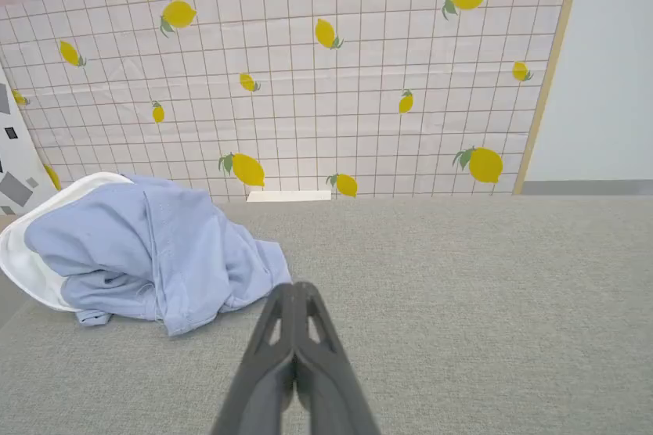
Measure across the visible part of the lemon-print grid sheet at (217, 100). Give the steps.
Real span ≈ 123.3 cm
Opposite edges: (17, 100), (538, 100)
Span in the image = 538 - 17 = 521 px
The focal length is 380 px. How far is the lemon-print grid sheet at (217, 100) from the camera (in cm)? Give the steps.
Depth = focal length · real span / span in the image = 380 · 123.3 / 521 = 89.9 cm
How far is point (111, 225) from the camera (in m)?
0.31
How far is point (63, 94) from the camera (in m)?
0.92
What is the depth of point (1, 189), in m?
1.11
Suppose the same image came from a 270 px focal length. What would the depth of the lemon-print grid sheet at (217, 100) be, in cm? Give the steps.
Depth = focal length · real span / span in the image = 270 · 123.3 / 521 = 63.9 cm
